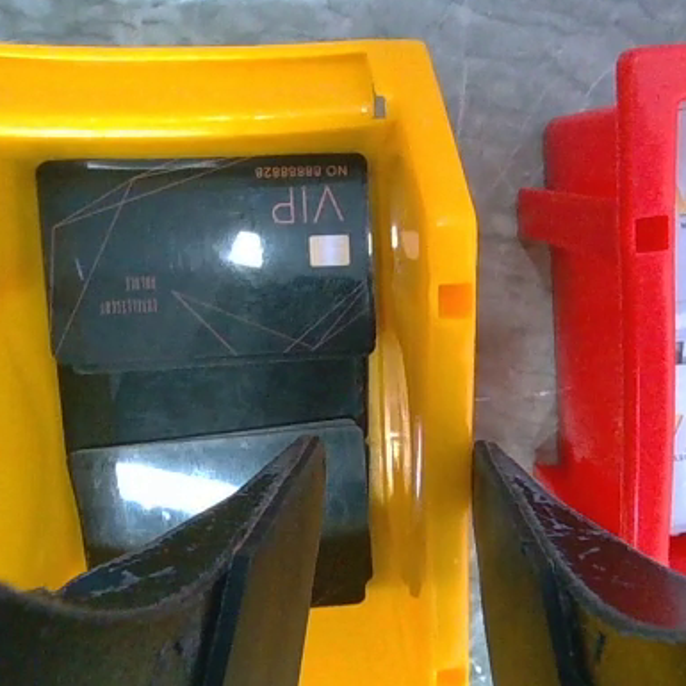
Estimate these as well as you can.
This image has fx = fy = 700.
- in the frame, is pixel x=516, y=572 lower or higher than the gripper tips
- lower
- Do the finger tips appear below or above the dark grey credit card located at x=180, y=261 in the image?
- below
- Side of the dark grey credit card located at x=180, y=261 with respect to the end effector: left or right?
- left
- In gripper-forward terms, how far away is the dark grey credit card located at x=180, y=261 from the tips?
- 59mm
